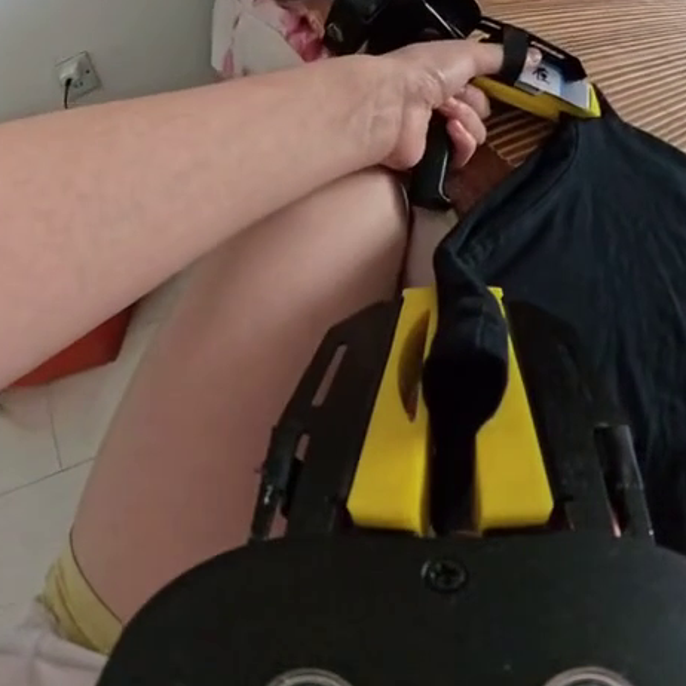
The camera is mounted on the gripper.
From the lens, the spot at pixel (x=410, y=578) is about 5.2 centimetres away.
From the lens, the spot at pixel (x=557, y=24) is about 43.0 centimetres away.
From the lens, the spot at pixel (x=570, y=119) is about 28.4 centimetres away.
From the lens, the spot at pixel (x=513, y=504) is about 6.2 centimetres away.
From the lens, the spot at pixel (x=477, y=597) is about 4.8 centimetres away.
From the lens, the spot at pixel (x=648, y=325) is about 23.9 centimetres away.
